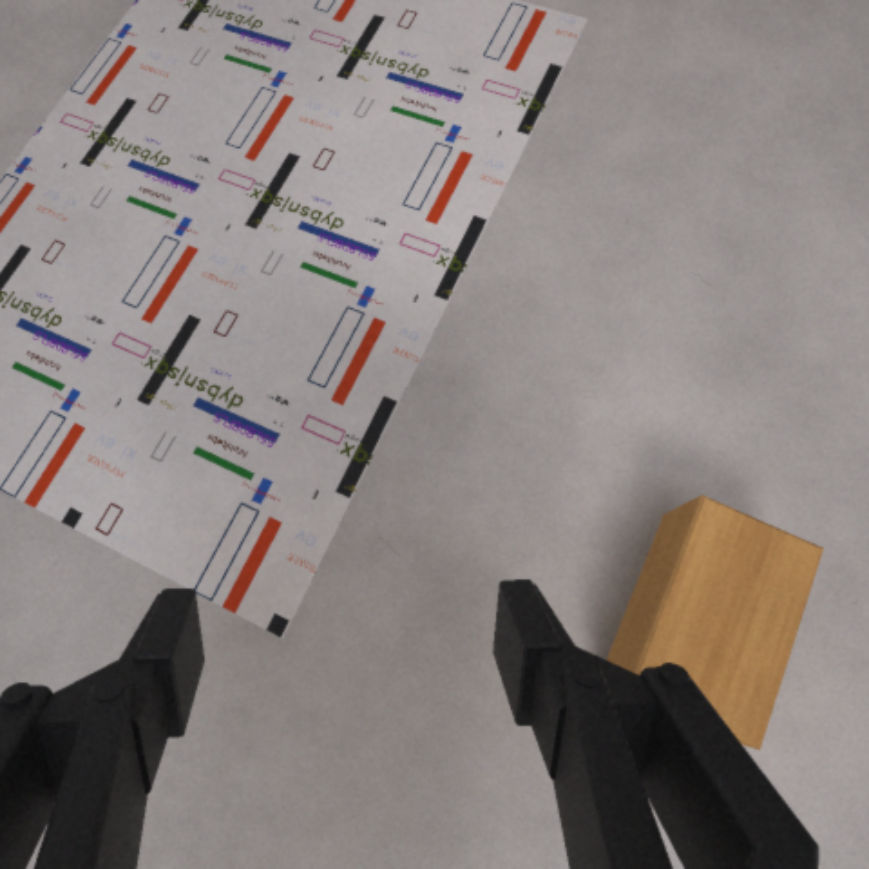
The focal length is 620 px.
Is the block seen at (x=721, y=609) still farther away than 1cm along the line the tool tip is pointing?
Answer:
yes
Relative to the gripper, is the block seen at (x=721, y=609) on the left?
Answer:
no
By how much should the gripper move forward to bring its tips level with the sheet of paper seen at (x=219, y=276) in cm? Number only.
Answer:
15.3
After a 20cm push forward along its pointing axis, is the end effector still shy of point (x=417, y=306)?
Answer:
no
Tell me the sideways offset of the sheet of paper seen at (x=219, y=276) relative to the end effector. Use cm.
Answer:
left 5.1
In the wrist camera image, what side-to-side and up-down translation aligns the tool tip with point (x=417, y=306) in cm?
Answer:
right 2.9, up 4.2
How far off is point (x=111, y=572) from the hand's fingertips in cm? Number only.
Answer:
12.1
